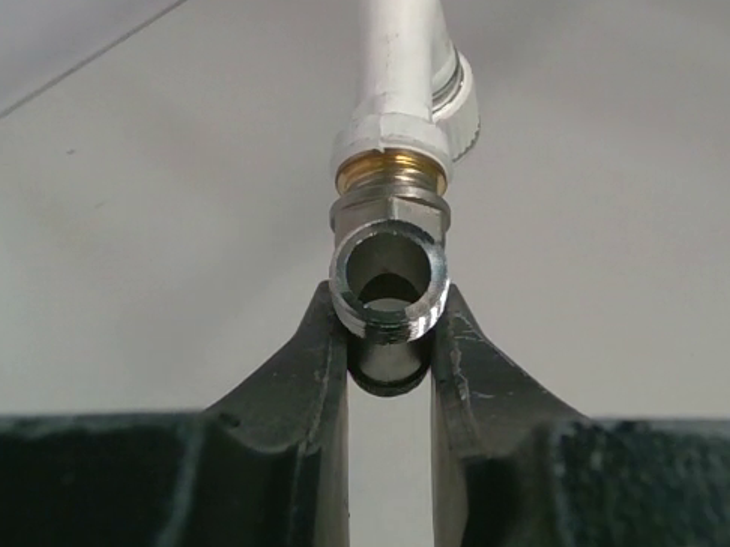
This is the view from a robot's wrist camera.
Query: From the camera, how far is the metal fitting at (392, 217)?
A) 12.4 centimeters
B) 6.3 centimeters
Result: A) 12.4 centimeters
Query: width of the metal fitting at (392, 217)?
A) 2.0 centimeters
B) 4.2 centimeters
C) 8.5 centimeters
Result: A) 2.0 centimeters
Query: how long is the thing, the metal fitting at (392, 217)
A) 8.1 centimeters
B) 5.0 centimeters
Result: B) 5.0 centimeters
